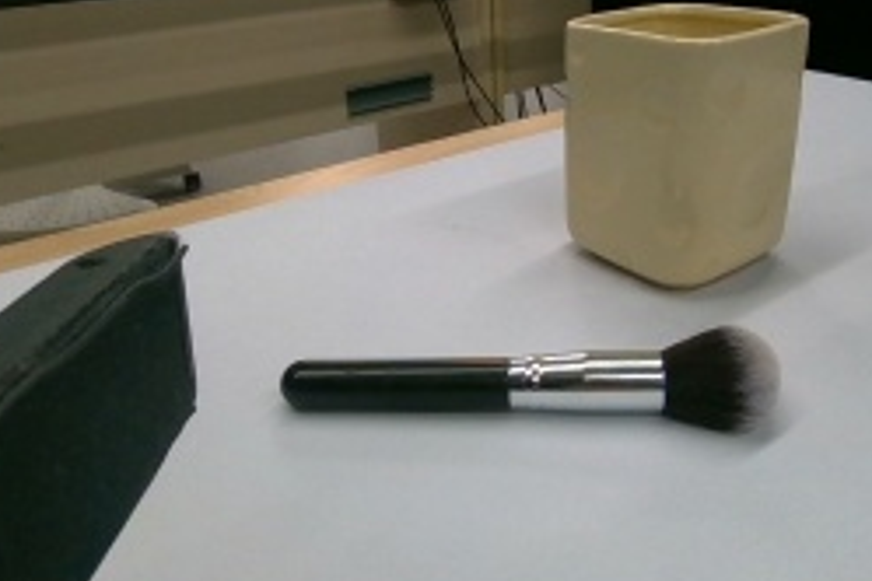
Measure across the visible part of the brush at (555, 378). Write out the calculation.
Physical size ≈ 16.2 cm
Endpoints: (285, 378), (779, 378)
Size in the image = 779 - 285 = 494 px
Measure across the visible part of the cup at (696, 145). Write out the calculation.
Physical size ≈ 9.7 cm
Endpoints: (564, 140), (792, 149)
Size in the image = √((792 - 564)² + (149 - 140)²) = 228 px
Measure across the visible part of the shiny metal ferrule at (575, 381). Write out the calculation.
Physical size ≈ 5.0 cm
Endpoints: (509, 381), (663, 381)
Size in the image = 663 - 509 = 154 px
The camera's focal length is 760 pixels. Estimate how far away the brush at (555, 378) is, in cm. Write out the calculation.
Distance = focal length · physical size / size in the image = 760 · 16.2 / 494 = 24.9 cm
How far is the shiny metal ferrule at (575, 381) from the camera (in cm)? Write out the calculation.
Distance = focal length · physical size / size in the image = 760 · 5.0 / 154 = 24.7 cm
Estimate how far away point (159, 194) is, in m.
2.134
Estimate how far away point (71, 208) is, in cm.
179.5
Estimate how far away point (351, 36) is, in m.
1.564
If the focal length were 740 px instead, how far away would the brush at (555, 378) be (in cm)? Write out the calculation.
Distance = focal length · physical size / size in the image = 740 · 16.2 / 494 = 24.3 cm
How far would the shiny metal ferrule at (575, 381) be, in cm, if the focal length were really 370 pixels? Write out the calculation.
Distance = focal length · physical size / size in the image = 370 · 5.0 / 154 = 12.0 cm
